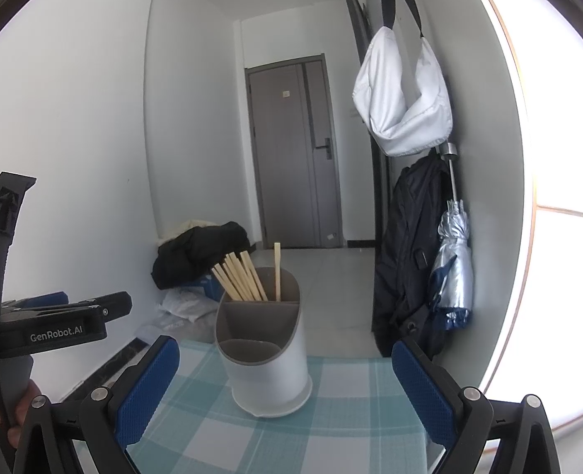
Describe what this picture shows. A white divided container holding thin wooden sticks stands on a patterned surface between the gripper's dark fingers, with bags and other items hanging near a grey door behind it.
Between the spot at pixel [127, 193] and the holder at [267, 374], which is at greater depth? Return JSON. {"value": "spot at pixel [127, 193]"}
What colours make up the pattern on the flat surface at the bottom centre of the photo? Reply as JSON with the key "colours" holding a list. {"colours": ["pale blue-green", "white"]}
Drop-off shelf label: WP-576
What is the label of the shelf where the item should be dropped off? The drop-off shelf label is WP-576.
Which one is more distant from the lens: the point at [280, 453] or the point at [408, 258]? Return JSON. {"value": "point at [408, 258]"}
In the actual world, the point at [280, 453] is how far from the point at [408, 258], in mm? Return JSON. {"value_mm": 386}
